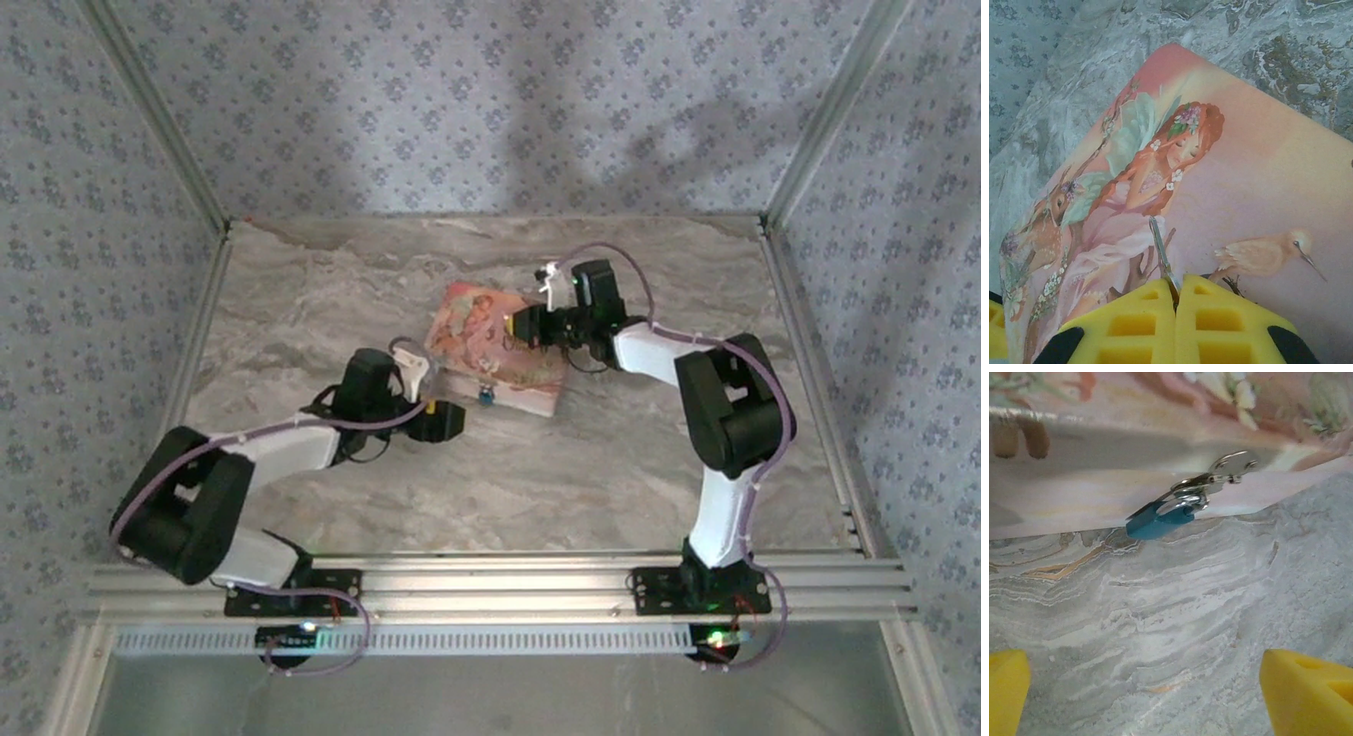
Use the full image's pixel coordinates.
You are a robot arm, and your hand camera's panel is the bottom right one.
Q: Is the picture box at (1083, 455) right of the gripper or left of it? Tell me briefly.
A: For the picture box at (1083, 455), it's left.
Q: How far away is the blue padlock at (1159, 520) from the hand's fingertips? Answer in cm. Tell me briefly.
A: Distance is 6 centimeters.
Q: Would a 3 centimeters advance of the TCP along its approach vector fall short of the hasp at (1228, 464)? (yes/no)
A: yes
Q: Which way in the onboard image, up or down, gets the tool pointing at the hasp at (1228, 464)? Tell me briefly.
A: Up from the camera's view.
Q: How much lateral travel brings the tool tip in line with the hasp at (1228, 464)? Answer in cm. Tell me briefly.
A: Something like 3 centimeters right.
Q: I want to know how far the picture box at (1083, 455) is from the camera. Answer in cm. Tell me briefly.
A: 8 centimeters or so.
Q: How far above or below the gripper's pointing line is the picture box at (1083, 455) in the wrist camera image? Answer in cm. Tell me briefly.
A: Nudge it 6 centimeters up.
